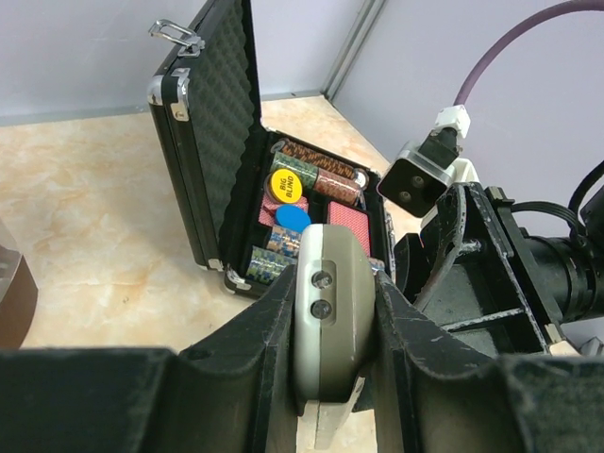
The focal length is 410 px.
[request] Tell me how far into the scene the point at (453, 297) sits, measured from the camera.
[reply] 0.197 meters
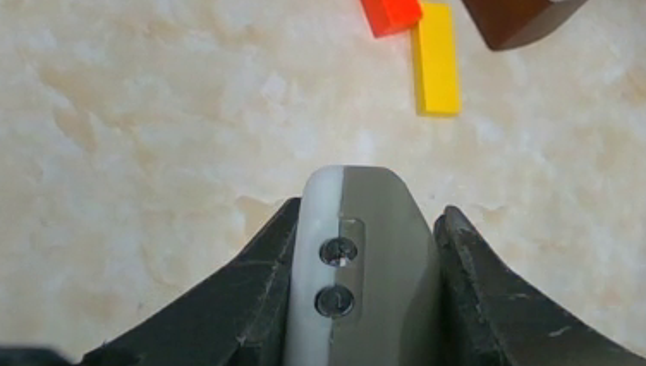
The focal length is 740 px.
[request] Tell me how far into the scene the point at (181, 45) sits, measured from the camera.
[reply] 0.424 meters
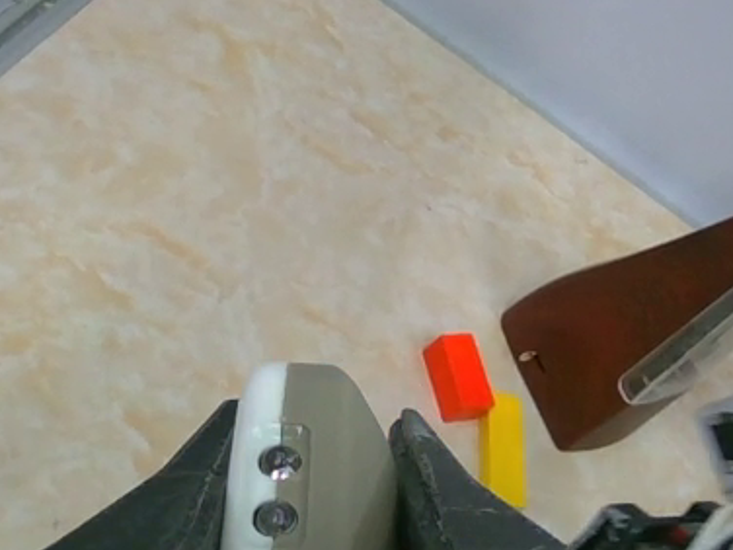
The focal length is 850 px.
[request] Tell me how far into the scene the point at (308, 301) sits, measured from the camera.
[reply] 0.534 meters
